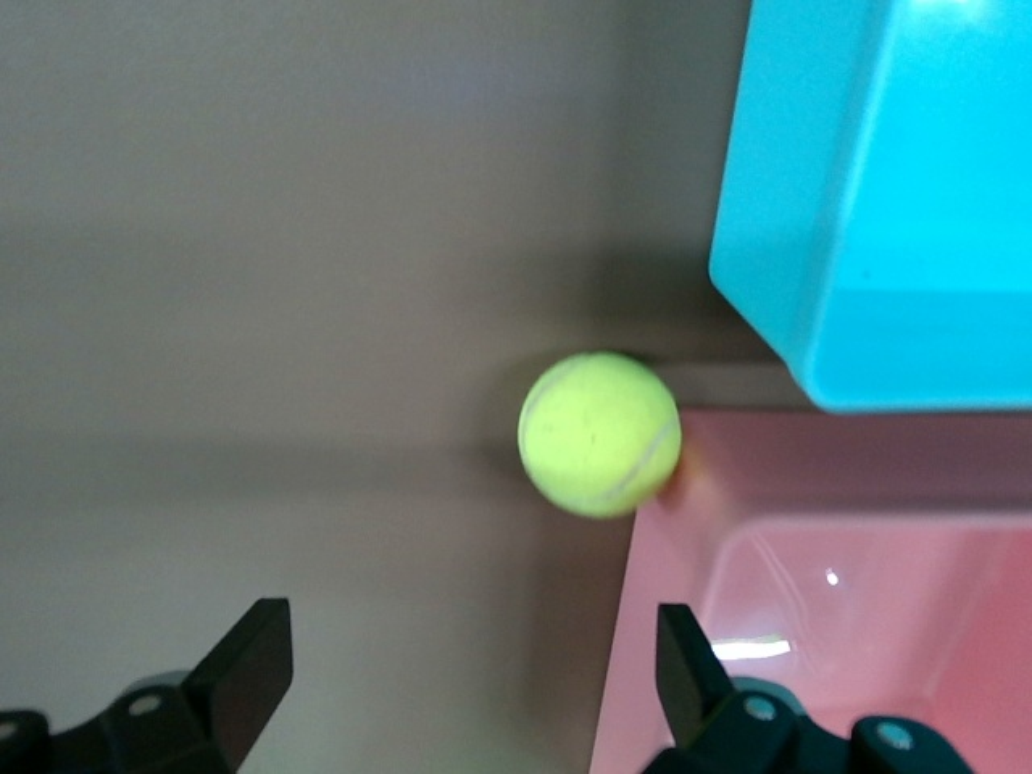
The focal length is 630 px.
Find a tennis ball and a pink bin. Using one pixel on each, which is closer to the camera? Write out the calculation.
Tennis ball: at (600, 426), depth ≈ 24.9 cm
Pink bin: at (847, 555), depth ≈ 34.9 cm
Compare the depths: 24.9 < 34.9
Answer: tennis ball
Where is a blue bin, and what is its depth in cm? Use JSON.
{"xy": [873, 241], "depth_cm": 27.8}
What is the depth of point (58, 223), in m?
0.234
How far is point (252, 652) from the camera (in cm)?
12.8
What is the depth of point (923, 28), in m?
0.243
